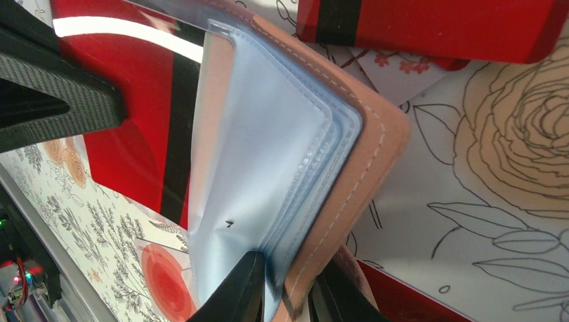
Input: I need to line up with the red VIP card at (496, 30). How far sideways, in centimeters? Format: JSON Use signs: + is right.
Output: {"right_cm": 3.7}
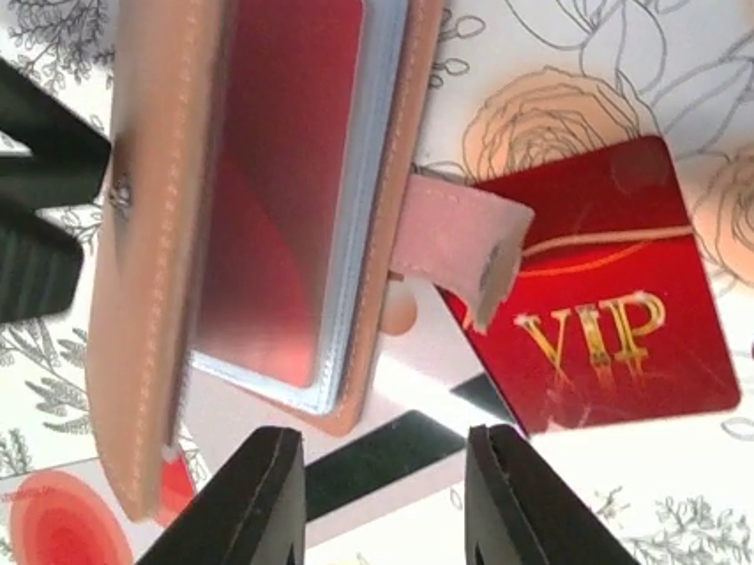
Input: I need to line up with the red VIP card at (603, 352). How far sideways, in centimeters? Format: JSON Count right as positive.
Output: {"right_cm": 4.1}
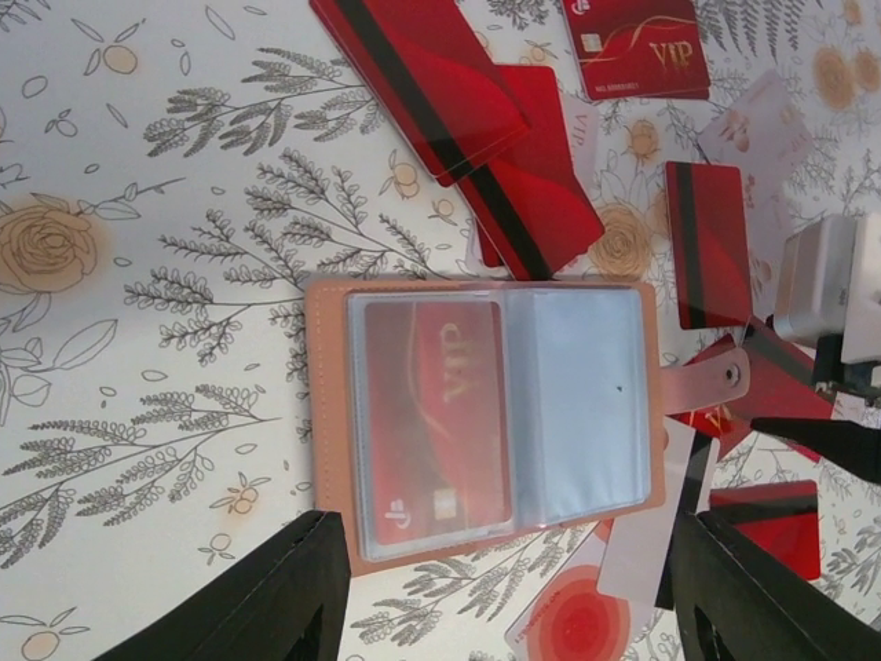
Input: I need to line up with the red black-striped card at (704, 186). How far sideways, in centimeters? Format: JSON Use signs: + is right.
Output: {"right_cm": 10.0}
